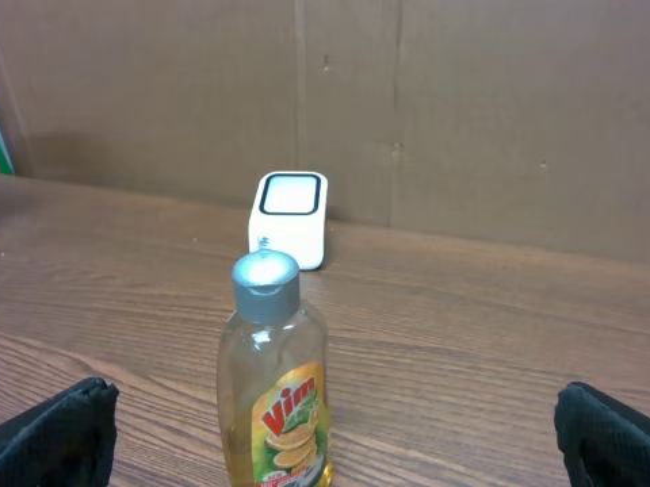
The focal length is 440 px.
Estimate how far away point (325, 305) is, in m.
0.466
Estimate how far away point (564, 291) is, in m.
0.497
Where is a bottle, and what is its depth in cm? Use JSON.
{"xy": [274, 403], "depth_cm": 21.8}
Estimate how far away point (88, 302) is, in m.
0.468
